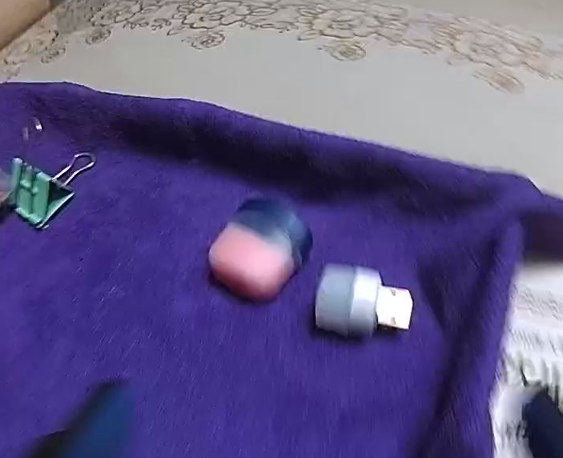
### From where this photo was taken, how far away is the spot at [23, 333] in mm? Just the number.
202

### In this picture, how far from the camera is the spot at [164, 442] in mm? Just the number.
166

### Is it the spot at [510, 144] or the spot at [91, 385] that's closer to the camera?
spot at [91, 385]

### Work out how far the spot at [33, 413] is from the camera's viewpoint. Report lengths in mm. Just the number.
177

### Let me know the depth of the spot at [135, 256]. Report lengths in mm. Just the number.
223

